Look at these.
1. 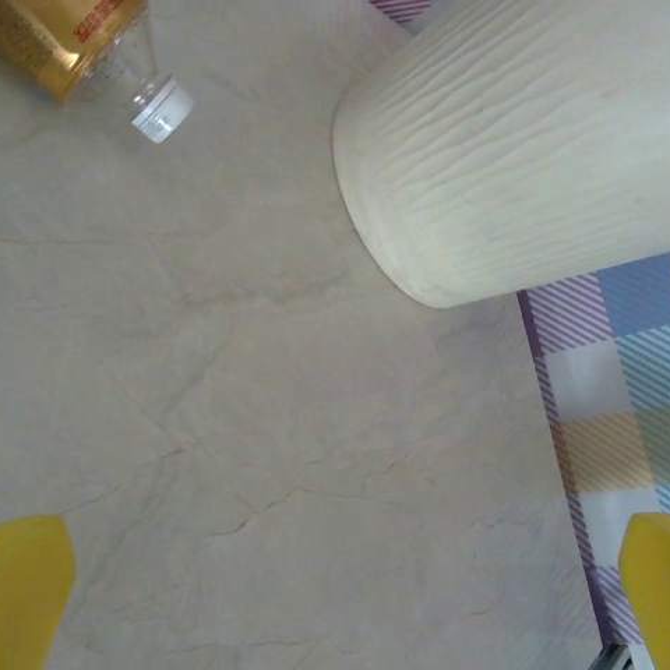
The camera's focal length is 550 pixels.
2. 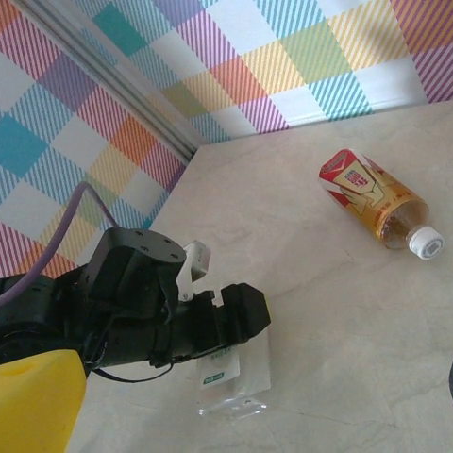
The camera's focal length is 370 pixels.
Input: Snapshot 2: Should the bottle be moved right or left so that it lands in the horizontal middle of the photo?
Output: left
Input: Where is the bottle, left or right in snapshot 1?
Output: left
